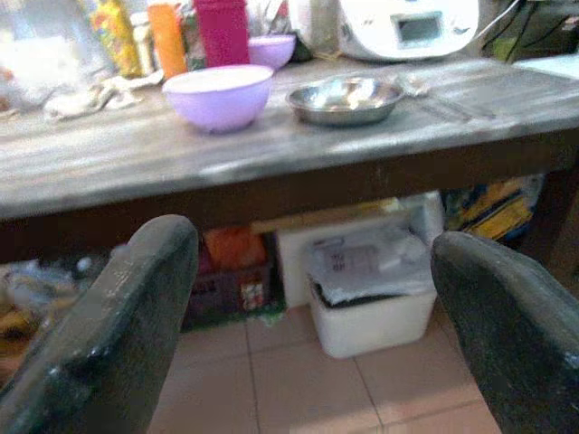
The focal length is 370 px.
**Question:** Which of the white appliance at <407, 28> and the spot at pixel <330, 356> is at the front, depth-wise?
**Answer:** The white appliance at <407, 28>

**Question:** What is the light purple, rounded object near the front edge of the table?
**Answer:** A bowl

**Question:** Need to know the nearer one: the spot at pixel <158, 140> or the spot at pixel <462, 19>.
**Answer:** The spot at pixel <158, 140>

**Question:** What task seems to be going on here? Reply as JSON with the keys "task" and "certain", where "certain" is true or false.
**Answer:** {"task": "possibly handling dishes or utensils on a kitchen table; the gripper is open and holds nothing", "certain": false}

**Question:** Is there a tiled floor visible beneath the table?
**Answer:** Yes, a tiled floor can be seen under the table.

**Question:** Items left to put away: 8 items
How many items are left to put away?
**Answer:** 8 items

